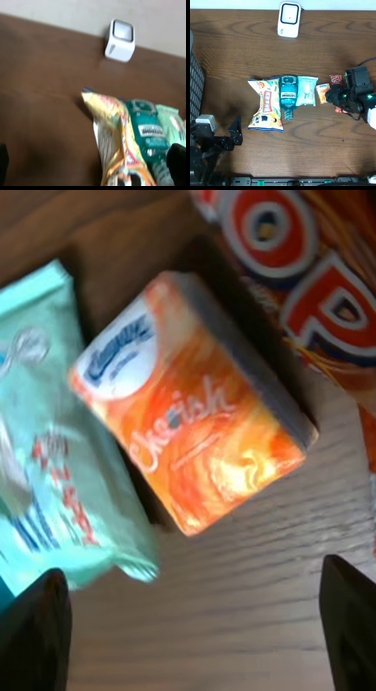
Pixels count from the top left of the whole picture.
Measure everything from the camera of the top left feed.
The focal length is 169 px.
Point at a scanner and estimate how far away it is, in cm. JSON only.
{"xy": [120, 40], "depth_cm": 51.7}
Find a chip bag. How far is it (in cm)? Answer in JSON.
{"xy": [119, 144], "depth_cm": 25.3}
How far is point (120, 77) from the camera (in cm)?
48.5
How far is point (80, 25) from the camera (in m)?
0.61
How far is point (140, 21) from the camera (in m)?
0.61
